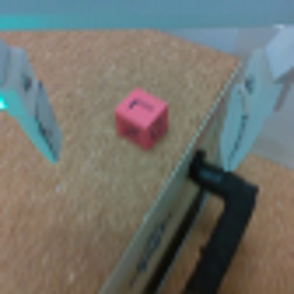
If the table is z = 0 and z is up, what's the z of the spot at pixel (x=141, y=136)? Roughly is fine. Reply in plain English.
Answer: Relative to the table, the height of the spot at pixel (x=141, y=136) is 2 centimeters.
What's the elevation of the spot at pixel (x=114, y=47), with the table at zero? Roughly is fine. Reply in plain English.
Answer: Relative to the table, the height of the spot at pixel (x=114, y=47) is 0 centimeters.
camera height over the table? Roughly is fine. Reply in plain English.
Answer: The camera is 28 centimeters above the table.
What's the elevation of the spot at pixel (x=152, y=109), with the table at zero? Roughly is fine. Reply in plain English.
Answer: Measured up from the table, the spot at pixel (x=152, y=109) is at 3 centimeters.
